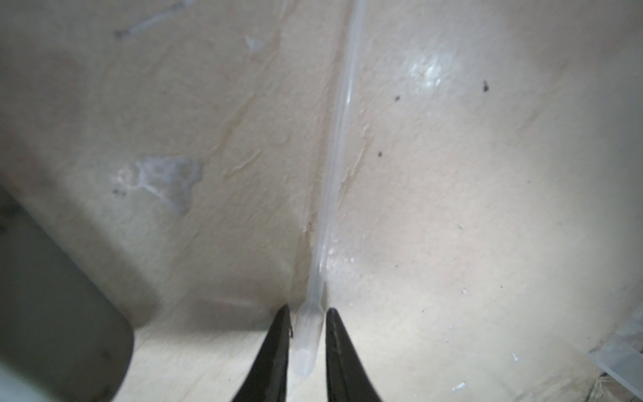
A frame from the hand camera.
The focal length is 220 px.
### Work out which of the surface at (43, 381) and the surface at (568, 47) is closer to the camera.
surface at (43, 381)

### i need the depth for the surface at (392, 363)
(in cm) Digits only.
13.1

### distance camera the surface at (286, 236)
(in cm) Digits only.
8.1

